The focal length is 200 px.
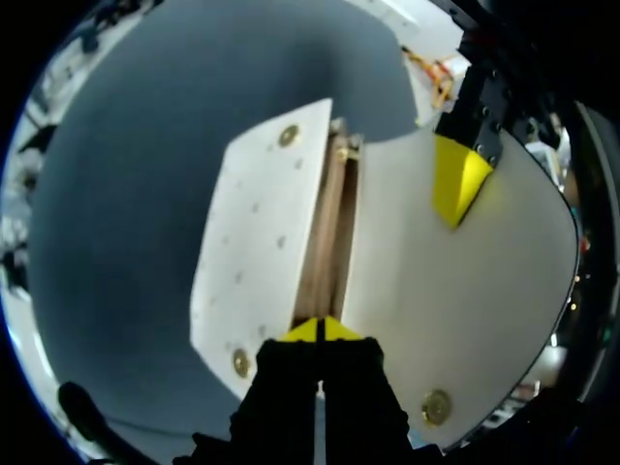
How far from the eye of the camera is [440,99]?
78.77 inches

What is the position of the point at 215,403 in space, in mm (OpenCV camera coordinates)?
(-131, 203, 174)

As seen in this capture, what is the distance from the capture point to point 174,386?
15.2cm

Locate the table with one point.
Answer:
[126, 193]

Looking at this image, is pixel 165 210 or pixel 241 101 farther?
pixel 241 101

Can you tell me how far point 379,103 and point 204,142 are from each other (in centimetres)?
33.2

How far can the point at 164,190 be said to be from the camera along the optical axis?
16.4 centimetres

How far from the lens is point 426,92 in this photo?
6.717ft

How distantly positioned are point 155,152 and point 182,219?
86 mm

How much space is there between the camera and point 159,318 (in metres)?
0.156

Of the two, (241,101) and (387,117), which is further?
(387,117)

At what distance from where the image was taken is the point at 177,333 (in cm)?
16.5

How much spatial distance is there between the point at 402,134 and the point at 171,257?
443 mm

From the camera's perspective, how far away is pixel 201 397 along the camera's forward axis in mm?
166

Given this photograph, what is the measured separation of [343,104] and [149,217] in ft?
1.049

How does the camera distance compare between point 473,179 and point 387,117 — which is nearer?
point 473,179

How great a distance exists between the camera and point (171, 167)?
16.7cm

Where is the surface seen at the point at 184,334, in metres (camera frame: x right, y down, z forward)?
(-0.145, 0.100, 0.169)
